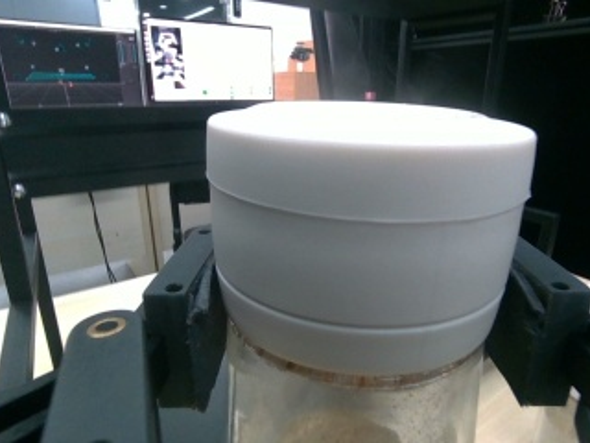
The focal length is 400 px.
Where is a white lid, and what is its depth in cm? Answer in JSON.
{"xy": [367, 170], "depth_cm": 5.6}
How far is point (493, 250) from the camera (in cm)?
6.7
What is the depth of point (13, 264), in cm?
21.7
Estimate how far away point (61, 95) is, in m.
1.605
